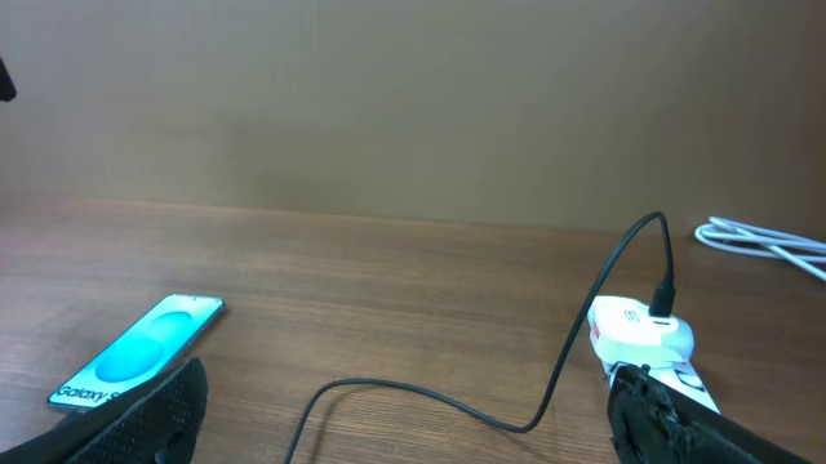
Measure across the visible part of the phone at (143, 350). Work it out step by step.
Real size ≈ 14.3 cm
Opposite edges: (75, 408), (207, 296)
Size in pixels = √((207 - 75)² + (408 - 296)²) = 173 px
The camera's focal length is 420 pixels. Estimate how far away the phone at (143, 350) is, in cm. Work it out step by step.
Distance = focal length × real size / size in pixels = 420 × 14.3 / 173 = 34.7 cm
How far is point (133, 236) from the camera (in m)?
0.586
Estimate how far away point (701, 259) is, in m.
0.537
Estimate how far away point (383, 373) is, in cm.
35.2
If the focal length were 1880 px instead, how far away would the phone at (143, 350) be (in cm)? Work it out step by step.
Distance = focal length × real size / size in pixels = 1880 × 14.3 / 173 = 155.4 cm
